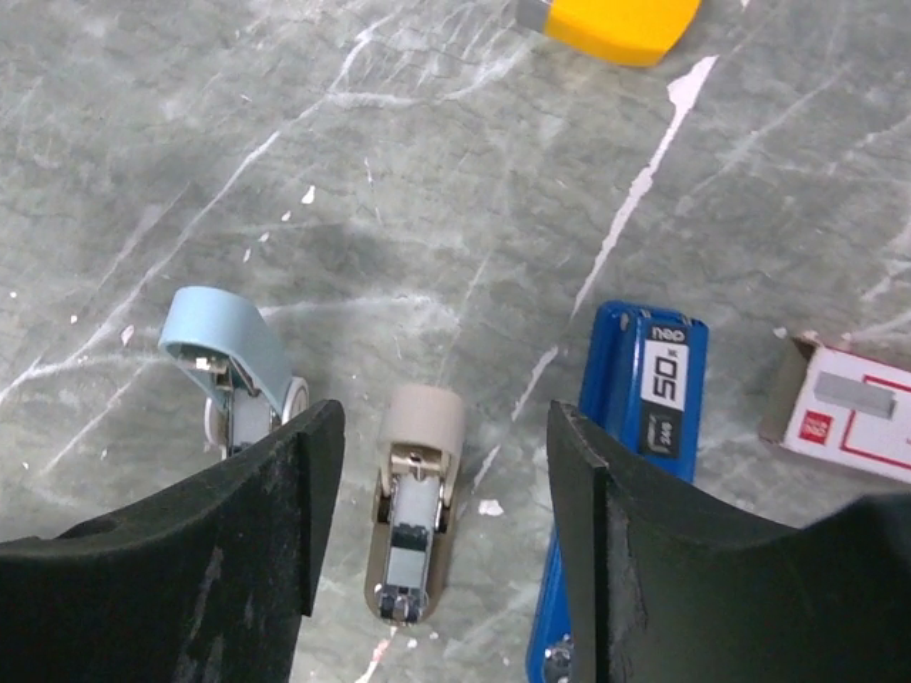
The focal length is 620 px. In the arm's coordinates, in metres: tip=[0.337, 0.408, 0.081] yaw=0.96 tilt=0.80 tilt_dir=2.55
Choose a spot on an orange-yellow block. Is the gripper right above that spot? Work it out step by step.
Orange-yellow block: pixel (627, 32)
Spot straight below the gripper: (450, 394)
Error right in the image: about 0.055 m
Error up in the image: about 0.110 m
Image right, in the arm's axes = (cos(yaw), sin(yaw)) = (cos(0.96), sin(0.96)) = (0.574, 0.819)
Image up, in the arm's axes = (-sin(yaw), cos(yaw)) = (-0.819, 0.574)
Move = error right * image right + error up * image up = 0.055 * (0.574, 0.819) + 0.110 * (-0.819, 0.574) = (-0.059, 0.108) m
Goal = tip + move = (0.337, 0.408) + (-0.059, 0.108) = (0.278, 0.516) m
Length of the move = sqrt((-0.059)^2 + 0.108^2) = 0.123 m
Lined up (within 0.02 m)? 0.123 >= 0.02, so no
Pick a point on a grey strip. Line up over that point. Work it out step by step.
Grey strip: pixel (840, 392)
Spot straight below the gripper: (450, 394)
Error right in the image: about 0.130 m
Error up in the image: about -0.003 m
Image right, in the arm's axes = (cos(yaw), sin(yaw)) = (cos(0.96), sin(0.96)) = (0.574, 0.819)
Image up, in the arm's axes = (-sin(yaw), cos(yaw)) = (-0.819, 0.574)
Move = error right * image right + error up * image up = 0.130 * (0.574, 0.819) + (-0.003) * (-0.819, 0.574) = (0.077, 0.105) m
Goal = tip + move = (0.337, 0.408) + (0.077, 0.105) = (0.414, 0.513) m
Length of the move = sqrt(0.077^2 + 0.105^2) = 0.130 m
Lined up to begin with (within 0.02 m)? 0.130 >= 0.02, so no
